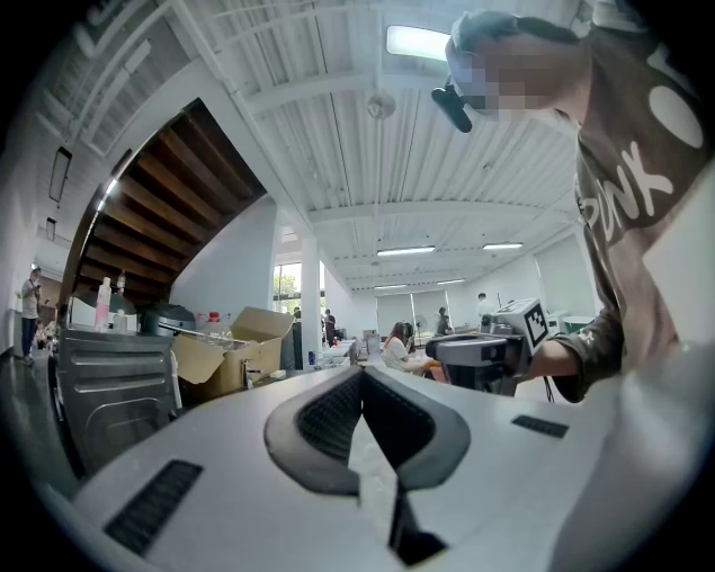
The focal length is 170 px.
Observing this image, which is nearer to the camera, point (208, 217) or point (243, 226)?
point (208, 217)

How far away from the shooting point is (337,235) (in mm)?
3231

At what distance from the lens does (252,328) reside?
138.9cm

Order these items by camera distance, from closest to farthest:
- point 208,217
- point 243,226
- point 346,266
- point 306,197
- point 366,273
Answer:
point 208,217, point 243,226, point 306,197, point 346,266, point 366,273

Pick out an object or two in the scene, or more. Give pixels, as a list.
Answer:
- metal cabinet [116, 381]

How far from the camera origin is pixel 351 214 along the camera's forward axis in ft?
7.853

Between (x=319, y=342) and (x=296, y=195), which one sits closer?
(x=296, y=195)

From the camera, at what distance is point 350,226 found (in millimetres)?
2965

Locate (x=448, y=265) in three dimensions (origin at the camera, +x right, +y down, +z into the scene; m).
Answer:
(2.625, -0.599, 4.534)

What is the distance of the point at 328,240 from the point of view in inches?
133.16

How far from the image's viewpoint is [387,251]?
3.303 m

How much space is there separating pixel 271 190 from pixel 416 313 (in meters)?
4.850

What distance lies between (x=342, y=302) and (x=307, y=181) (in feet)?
13.360

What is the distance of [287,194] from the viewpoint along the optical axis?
1.738 m

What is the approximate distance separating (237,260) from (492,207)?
3867 mm

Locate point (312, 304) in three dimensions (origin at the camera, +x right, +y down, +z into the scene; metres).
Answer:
(-0.675, 0.280, 2.496)

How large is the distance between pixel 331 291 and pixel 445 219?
3.964 m

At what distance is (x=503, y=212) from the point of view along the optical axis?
2265 millimetres
